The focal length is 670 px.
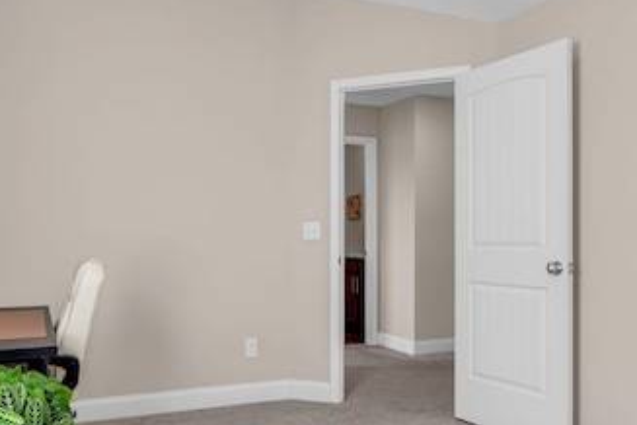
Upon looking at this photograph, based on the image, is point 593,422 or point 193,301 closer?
point 593,422

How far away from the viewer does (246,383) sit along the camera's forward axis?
158 inches

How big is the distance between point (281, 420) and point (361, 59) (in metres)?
2.16

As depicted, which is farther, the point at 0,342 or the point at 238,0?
the point at 238,0

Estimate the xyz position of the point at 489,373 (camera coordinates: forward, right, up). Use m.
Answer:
(3.49, 0.89, -0.84)

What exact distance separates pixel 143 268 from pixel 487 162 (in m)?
1.99

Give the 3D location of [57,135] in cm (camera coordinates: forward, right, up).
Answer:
(363, -143, 42)

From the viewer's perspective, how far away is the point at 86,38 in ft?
12.2

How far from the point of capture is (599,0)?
10.4ft

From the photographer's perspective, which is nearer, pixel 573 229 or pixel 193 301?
pixel 573 229

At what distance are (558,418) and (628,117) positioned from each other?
1.39 meters

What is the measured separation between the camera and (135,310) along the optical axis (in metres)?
3.75

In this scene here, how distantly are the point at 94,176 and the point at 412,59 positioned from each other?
1.94 metres

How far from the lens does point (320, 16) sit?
4.17 meters

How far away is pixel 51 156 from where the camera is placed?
3.61 m

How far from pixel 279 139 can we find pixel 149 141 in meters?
0.81

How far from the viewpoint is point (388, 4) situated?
13.2 feet

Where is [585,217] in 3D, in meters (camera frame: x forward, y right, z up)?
(3.21, 1.26, -0.03)

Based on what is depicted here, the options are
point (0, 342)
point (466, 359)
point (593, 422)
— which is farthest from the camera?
point (466, 359)

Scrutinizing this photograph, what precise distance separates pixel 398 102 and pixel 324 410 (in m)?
3.36

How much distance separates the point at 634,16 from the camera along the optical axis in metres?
2.99

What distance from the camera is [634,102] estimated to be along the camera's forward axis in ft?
9.78

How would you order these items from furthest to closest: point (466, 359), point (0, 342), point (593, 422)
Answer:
point (466, 359) > point (593, 422) > point (0, 342)
